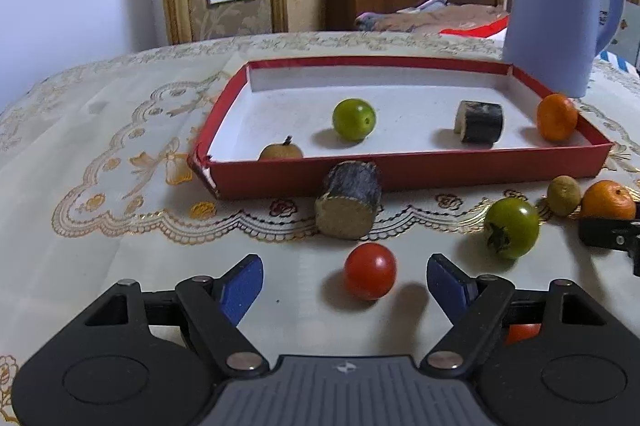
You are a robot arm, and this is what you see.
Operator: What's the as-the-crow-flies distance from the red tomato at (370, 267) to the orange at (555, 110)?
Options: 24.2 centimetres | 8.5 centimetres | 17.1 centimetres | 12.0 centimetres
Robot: 24.2 centimetres
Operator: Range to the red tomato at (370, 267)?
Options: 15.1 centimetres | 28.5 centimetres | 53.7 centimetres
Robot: 15.1 centimetres
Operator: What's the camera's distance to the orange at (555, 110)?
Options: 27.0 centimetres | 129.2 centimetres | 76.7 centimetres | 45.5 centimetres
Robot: 27.0 centimetres
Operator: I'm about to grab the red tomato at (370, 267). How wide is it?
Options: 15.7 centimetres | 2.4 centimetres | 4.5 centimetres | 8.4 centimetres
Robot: 2.4 centimetres
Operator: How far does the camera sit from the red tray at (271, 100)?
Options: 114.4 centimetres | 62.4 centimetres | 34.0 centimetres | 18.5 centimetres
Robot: 34.0 centimetres
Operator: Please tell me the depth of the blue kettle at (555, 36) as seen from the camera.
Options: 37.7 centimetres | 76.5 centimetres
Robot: 37.7 centimetres
